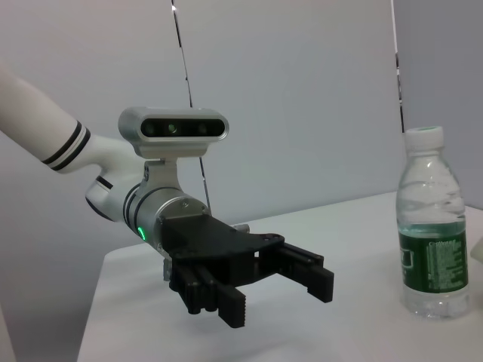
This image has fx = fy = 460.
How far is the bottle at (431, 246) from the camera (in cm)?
42.6
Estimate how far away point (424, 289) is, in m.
0.43
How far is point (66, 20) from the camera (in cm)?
75.7
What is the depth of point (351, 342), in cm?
41.7
